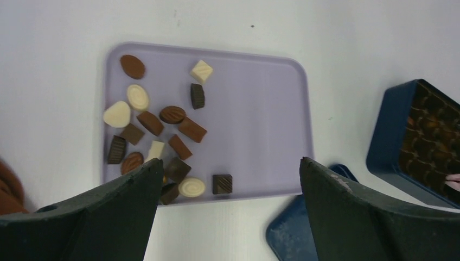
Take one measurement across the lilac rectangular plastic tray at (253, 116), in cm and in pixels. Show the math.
Physical span ≈ 22.1 cm
Edge pixels: (202, 49), (214, 200)
Span in pixels = sqrt((214 - 202)^2 + (200 - 49)^2) = 151 px
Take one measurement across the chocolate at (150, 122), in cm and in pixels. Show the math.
Physical span ≈ 3.4 cm
Edge pixels: (141, 113), (160, 132)
Span in pixels = sqrt((160 - 141)^2 + (132 - 113)^2) = 27 px
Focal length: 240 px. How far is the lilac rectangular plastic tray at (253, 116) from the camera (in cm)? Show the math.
Depth = focal length * physical span / span in pixels = 240 * 22.1 / 151 = 35.1 cm
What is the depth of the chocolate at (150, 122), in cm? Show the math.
Depth = focal length * physical span / span in pixels = 240 * 3.4 / 27 = 30.2 cm
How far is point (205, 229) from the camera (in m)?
0.322
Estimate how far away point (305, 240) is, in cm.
36.1
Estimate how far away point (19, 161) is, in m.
0.270
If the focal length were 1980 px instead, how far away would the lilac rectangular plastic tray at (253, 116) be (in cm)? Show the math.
Depth = focal length * physical span / span in pixels = 1980 * 22.1 / 151 = 289.8 cm
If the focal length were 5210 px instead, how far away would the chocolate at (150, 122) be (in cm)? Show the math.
Depth = focal length * physical span / span in pixels = 5210 * 3.4 / 27 = 656.1 cm
